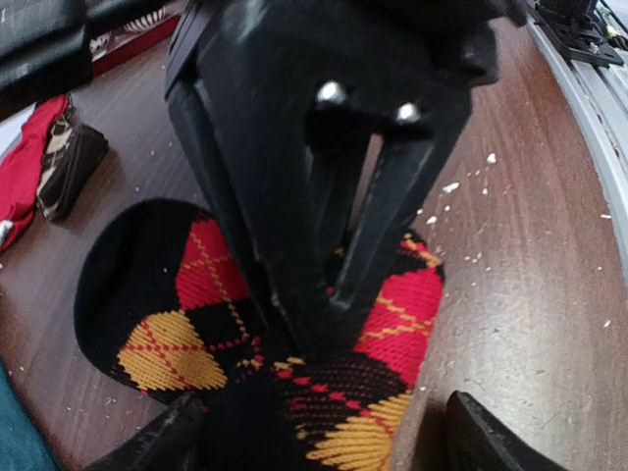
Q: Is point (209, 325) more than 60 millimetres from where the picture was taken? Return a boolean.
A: true
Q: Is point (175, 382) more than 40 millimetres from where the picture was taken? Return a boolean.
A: true
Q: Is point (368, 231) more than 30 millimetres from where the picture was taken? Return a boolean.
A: true
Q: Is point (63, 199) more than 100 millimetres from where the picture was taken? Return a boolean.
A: true
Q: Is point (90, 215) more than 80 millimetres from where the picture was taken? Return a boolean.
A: true
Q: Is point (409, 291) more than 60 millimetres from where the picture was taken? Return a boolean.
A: true
